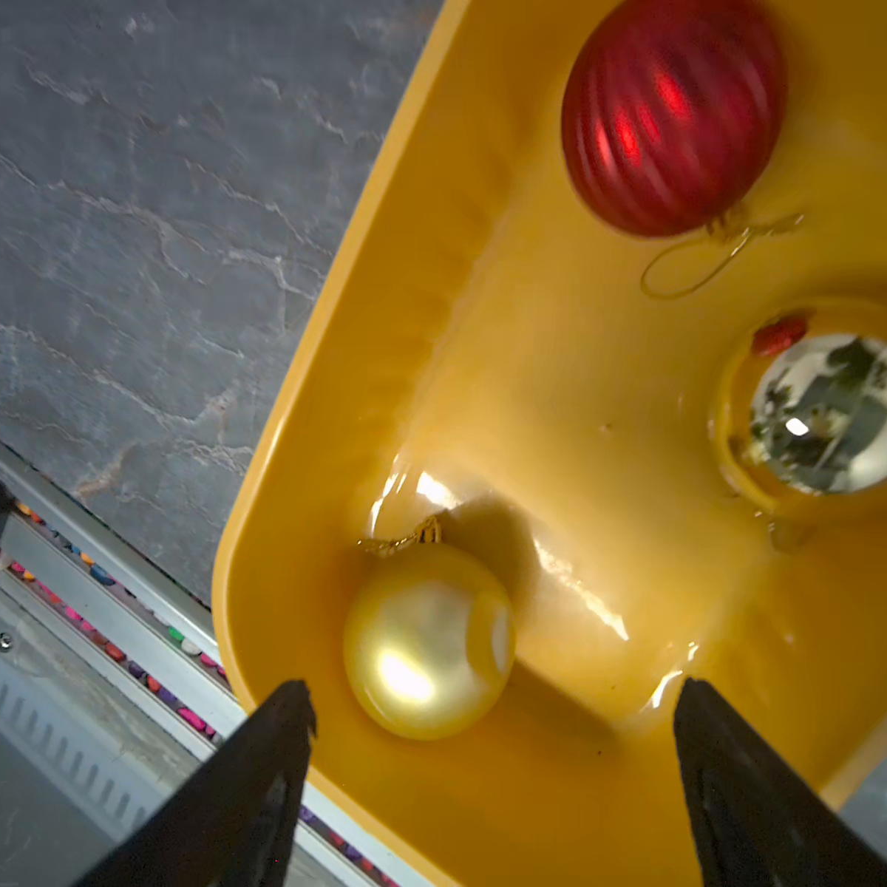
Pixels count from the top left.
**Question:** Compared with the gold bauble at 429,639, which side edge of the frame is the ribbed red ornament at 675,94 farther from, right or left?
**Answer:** Left

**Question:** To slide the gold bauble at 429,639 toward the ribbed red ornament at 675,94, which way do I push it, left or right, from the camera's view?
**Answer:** Right

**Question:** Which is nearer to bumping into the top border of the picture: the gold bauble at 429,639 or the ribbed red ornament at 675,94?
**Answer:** The ribbed red ornament

